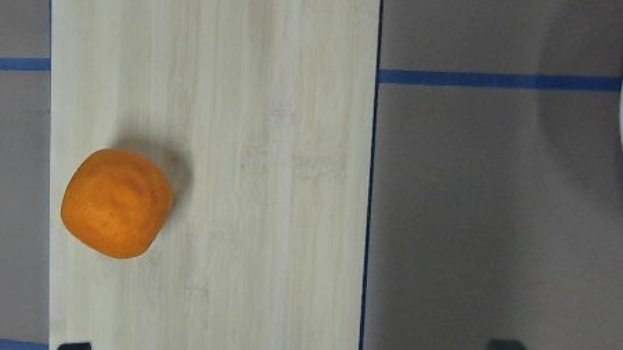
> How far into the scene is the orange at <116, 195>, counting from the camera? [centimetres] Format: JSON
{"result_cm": 42.3}
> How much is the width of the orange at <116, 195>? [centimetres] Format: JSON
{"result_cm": 6.9}
